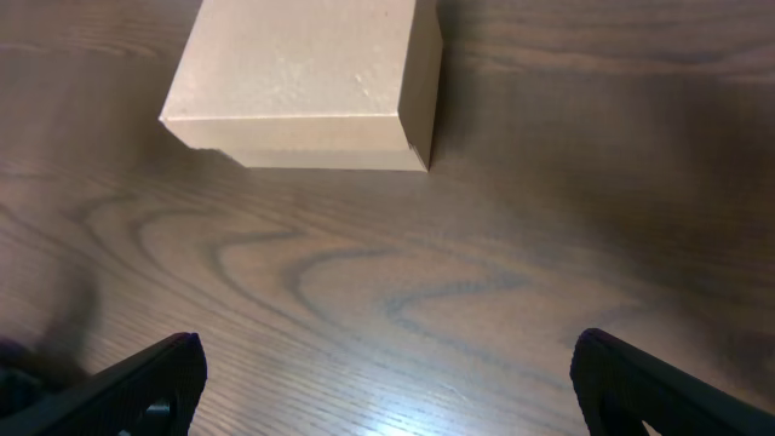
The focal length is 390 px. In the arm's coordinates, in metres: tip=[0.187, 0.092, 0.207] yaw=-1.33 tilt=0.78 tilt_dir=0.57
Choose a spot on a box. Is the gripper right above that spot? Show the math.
Box: pixel (305, 84)
Where the gripper would land: (472, 346)
Offset right in the picture: about -0.094 m
Offset up in the picture: about 0.174 m
Picture right, in the arm's axes = (cos(yaw), sin(yaw)) = (cos(-1.33), sin(-1.33)) = (0.238, -0.971)
Picture up, in the arm's axes = (-sin(yaw), cos(yaw)) = (0.971, 0.238)
Move = offset right * picture right + offset up * picture up = -0.094 * (0.238, -0.971) + 0.174 * (0.971, 0.238) = (0.147, 0.133) m
Target = tip + move = (0.187, 0.092) + (0.147, 0.133) = (0.334, 0.225) m
Distance to move = sqrt(0.147^2 + 0.133^2) = 0.198 m
Lined up (within 0.02 m)? 0.198 >= 0.02, so no
